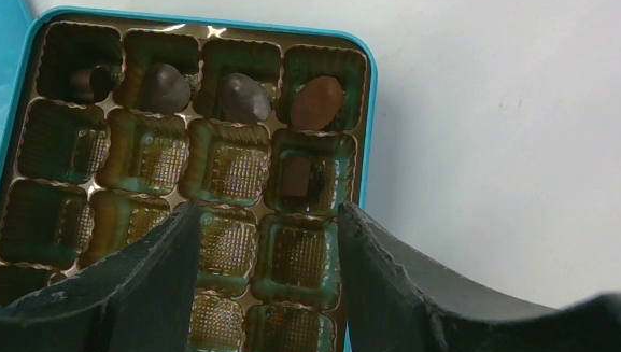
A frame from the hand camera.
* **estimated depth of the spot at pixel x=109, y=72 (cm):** 26
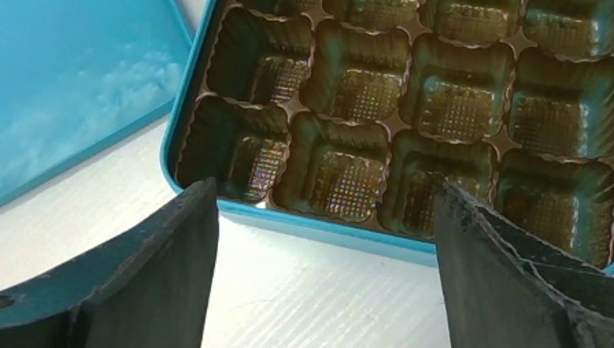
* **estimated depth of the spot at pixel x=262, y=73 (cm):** 29
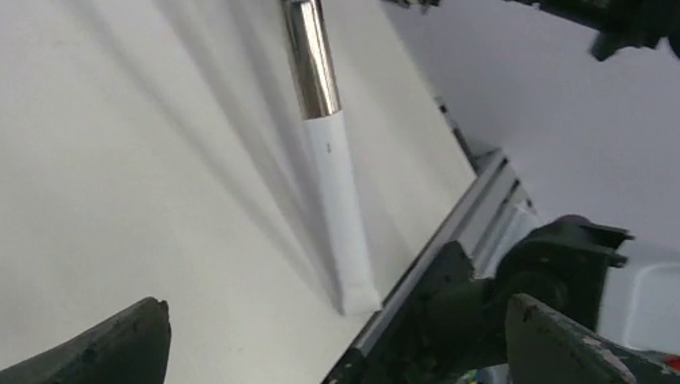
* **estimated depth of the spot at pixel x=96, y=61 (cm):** 31
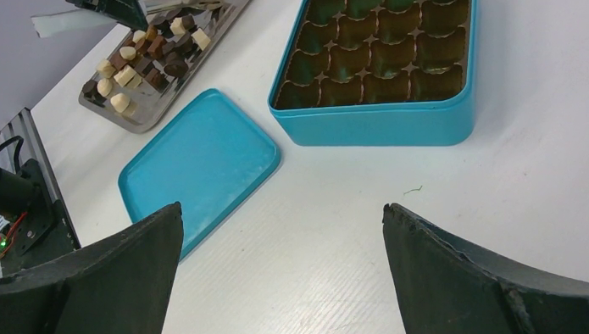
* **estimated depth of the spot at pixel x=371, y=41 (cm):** 36
